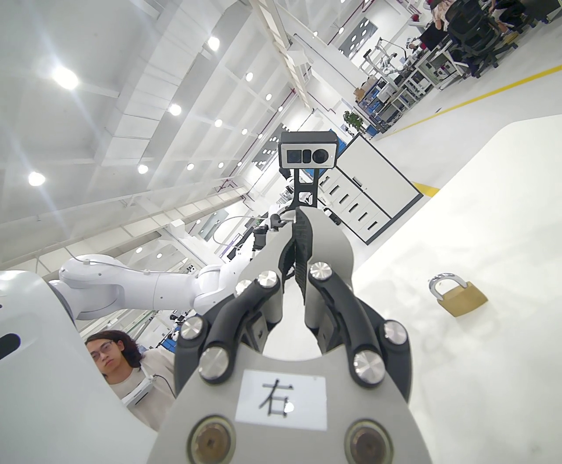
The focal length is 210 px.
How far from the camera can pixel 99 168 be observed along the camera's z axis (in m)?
3.24

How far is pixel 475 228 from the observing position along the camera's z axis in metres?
0.31

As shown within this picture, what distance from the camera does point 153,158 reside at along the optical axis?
154.35 inches

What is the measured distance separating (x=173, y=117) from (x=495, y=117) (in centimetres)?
425.3

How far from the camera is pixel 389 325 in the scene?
70mm

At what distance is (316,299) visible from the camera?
8.5 centimetres

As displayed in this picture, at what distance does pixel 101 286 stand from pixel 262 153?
557.8 cm

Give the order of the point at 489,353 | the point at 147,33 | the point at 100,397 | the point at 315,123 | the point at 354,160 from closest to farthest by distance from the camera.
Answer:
1. the point at 489,353
2. the point at 100,397
3. the point at 354,160
4. the point at 147,33
5. the point at 315,123

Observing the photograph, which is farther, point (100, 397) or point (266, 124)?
point (266, 124)

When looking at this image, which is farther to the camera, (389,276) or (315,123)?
(315,123)

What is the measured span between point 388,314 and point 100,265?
59.2 centimetres

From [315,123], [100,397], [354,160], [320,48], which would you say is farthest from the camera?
[315,123]

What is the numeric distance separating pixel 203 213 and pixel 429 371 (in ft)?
19.00

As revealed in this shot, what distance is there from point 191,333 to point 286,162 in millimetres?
207

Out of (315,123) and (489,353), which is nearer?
(489,353)

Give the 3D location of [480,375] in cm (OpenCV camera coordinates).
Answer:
(19.3, 15.1, 18.1)

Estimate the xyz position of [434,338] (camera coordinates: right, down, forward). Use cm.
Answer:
(19.4, 15.1, 25.2)

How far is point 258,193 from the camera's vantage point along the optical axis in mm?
5274

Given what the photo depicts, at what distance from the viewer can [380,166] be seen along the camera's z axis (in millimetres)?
1780

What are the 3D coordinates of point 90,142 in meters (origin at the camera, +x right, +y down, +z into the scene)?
(-2.781, -1.114, 2.942)

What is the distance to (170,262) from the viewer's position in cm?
514.7

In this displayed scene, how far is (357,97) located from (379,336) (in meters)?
5.28

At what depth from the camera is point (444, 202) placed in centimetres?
42.6
